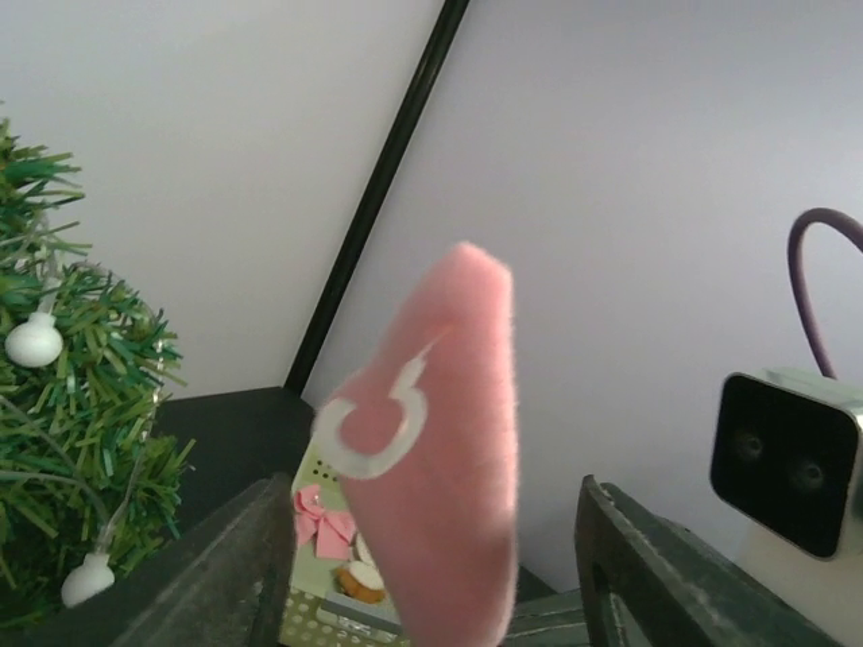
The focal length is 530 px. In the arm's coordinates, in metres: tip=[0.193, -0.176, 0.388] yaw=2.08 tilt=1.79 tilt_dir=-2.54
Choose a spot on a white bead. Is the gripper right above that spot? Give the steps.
White bead: at (34, 343)
Going straight down, the gripper lands at: (437, 510)
Error right in the picture ~ -0.128 m
Error up in the picture ~ 0.081 m
Picture right, in the arm's axes = (cos(yaw), sin(yaw)) = (cos(2.08), sin(2.08)) = (-0.487, 0.873)
Picture up, in the arm's axes = (-sin(yaw), cos(yaw)) = (-0.873, -0.487)
Move = error right * picture right + error up * picture up = -0.128 * (-0.487, 0.873) + 0.081 * (-0.873, -0.487) = (-0.008, -0.151) m
New position = tip + move = (0.193, -0.176) + (-0.008, -0.151) = (0.185, -0.327) m
Length of the move = sqrt((-0.008)**2 + (-0.151)**2) = 0.151 m
Lined up (within 0.02 m)? 0.151 >= 0.02, so no
